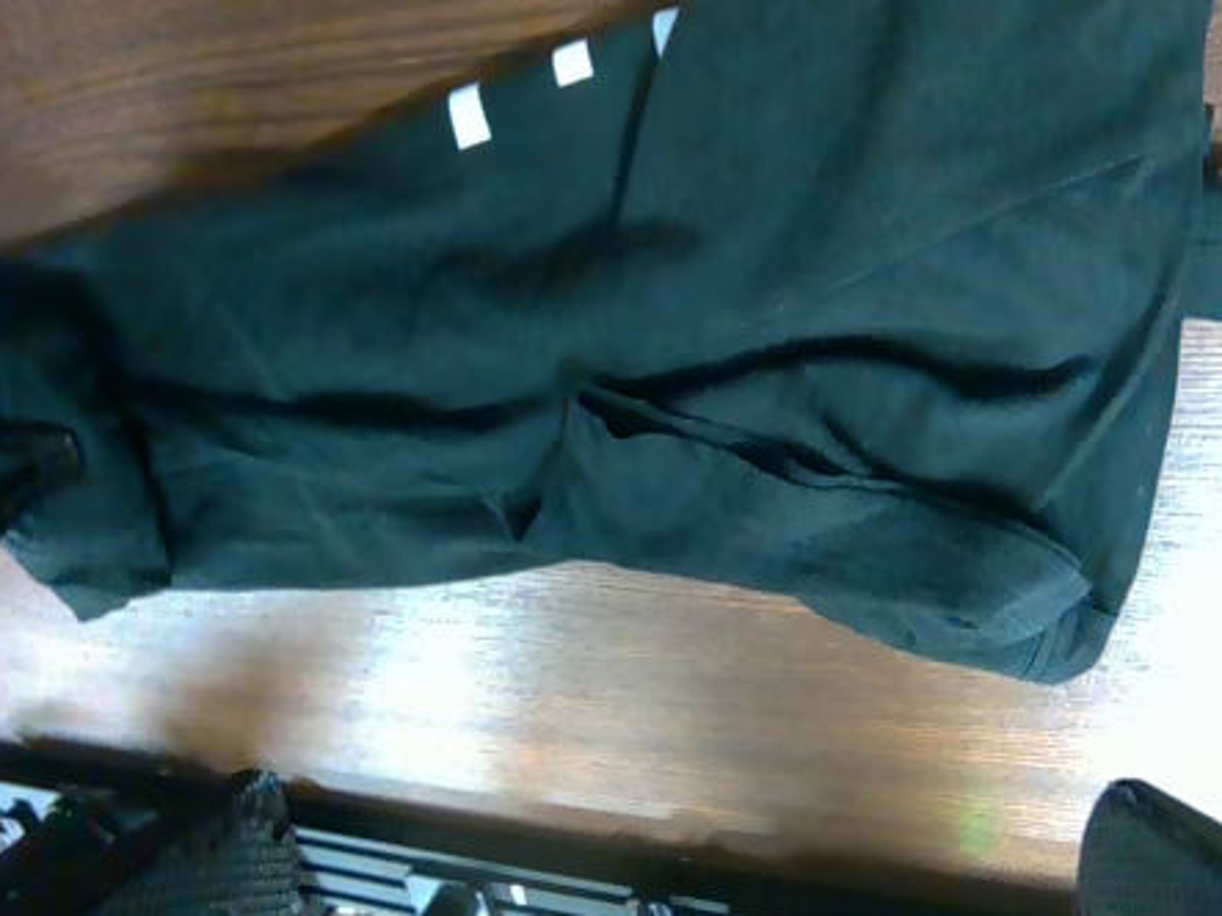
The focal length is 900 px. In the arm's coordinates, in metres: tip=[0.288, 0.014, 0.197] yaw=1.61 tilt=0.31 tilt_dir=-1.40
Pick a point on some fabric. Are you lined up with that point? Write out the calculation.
Fabric: at (715, 318)
Going straight down, the gripper lands at: (895, 321)
Gap right in the picture ≈ -0.055 m
Gap up in the picture ≈ -0.003 m
Picture right, in the arm's axes = (cos(yaw), sin(yaw)) = (cos(1.61), sin(1.61)) = (-0.039, 0.999)
Picture up, in the arm's axes = (-sin(yaw), cos(yaw)) = (-0.999, -0.039)
Move = gap right × picture right + gap up × picture up = -0.055 × (-0.039, 0.999) + (-0.003) × (-0.999, -0.039) = (0.005, -0.055) m
New position = tip + move = (0.288, 0.014) + (0.005, -0.055) = (0.293, -0.041) m
Length of the move = √(0.005² + (-0.055)²) = 0.055 m
Lined up (within 0.02 m)? 0.055 ≥ 0.02, so no
